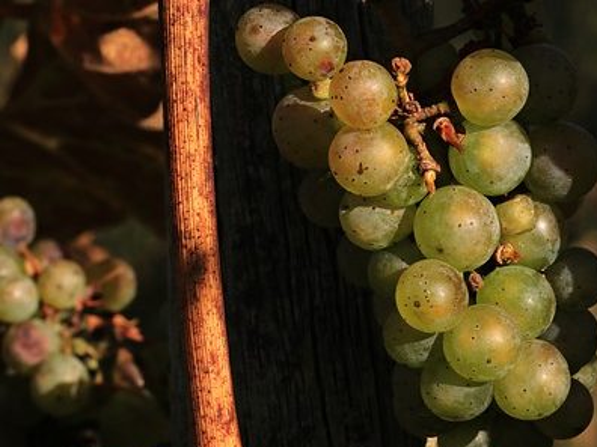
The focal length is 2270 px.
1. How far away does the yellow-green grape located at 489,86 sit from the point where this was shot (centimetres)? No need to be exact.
38
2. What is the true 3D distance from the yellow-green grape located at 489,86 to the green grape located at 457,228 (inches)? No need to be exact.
1
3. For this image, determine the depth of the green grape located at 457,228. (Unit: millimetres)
378
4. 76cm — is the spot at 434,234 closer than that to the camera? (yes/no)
yes
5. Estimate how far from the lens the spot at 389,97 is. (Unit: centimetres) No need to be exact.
38
